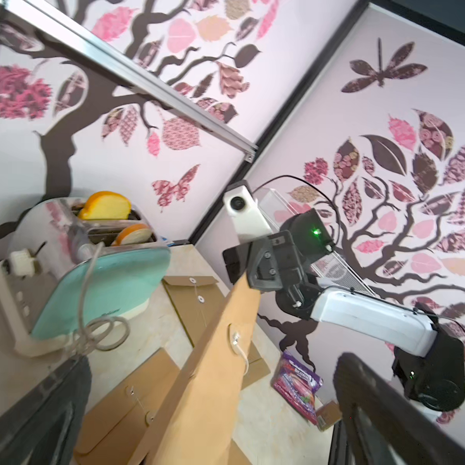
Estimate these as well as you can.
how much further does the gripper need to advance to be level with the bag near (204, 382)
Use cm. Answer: 4.4 cm
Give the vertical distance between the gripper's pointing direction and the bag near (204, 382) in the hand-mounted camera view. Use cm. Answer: down by 7.4 cm
